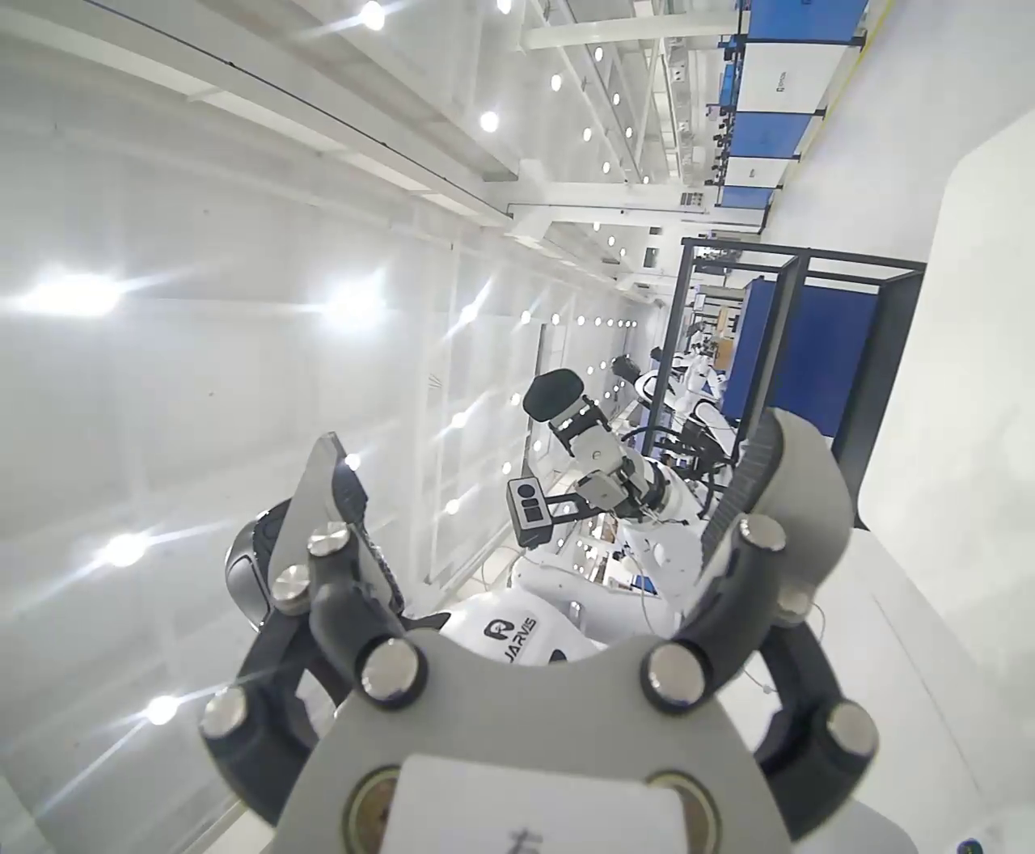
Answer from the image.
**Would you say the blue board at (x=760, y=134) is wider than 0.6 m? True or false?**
False

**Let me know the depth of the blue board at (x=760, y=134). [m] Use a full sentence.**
Seen from the camera, the blue board at (x=760, y=134) lies at a depth of 4.13 m.

